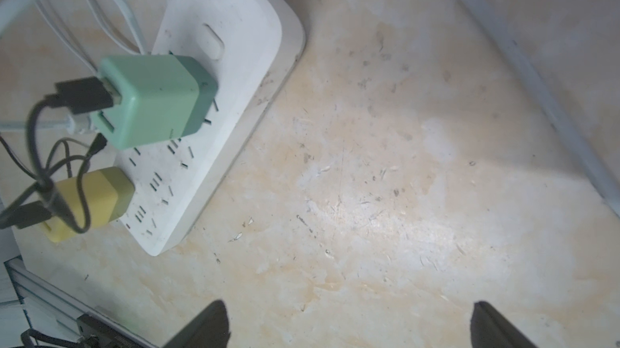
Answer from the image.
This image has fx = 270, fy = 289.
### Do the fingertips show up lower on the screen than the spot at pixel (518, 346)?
Nope

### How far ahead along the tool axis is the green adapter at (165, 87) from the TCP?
3 inches

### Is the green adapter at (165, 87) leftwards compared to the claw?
Yep

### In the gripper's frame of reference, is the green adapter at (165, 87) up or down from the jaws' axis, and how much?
Up by 2 inches

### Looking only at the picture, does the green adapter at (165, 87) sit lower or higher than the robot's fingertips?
Higher

